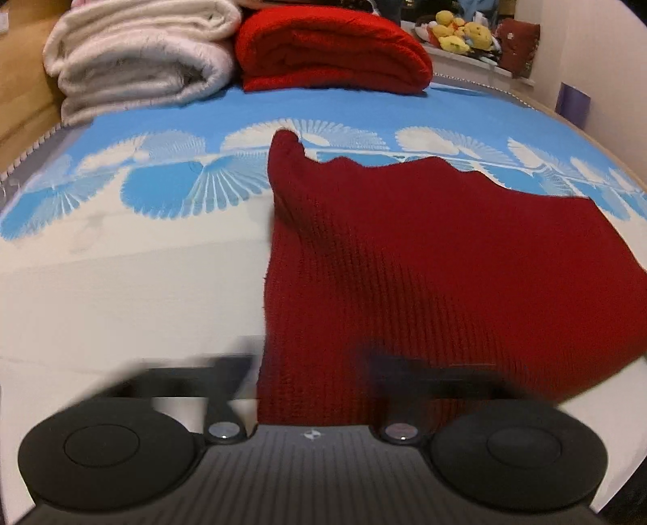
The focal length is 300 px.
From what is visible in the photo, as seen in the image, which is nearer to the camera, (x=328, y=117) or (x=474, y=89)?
(x=328, y=117)

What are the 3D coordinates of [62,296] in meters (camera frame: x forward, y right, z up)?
(0.227, -0.258, -0.028)

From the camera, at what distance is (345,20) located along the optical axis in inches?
22.52

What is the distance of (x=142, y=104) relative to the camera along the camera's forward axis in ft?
2.032

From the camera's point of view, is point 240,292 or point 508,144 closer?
point 240,292

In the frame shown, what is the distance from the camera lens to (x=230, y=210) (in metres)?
0.325

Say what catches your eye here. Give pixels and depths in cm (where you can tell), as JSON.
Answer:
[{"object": "bed sheet", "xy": [134, 282], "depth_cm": 24.7}, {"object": "dark red knitted garment", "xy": [425, 258]}]

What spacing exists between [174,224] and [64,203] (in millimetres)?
240

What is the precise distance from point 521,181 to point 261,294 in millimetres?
510

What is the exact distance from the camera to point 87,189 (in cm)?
36.1

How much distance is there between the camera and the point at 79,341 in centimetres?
19.8

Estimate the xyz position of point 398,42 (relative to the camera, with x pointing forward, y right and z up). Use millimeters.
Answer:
(632, 228, 625)

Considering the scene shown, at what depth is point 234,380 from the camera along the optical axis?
0.083 m

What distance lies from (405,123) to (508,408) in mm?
643

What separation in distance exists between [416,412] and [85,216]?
0.431m

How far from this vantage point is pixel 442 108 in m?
0.717

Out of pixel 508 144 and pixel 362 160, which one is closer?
pixel 362 160

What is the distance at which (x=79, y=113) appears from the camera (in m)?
0.586
